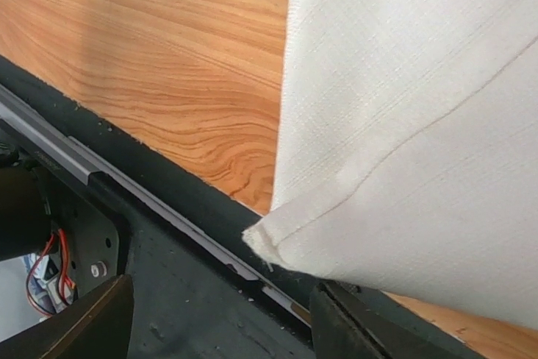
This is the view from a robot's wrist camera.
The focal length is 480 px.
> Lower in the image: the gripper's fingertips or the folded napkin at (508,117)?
the gripper's fingertips
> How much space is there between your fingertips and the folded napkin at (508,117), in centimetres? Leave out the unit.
9.4
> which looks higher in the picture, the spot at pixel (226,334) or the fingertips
the fingertips
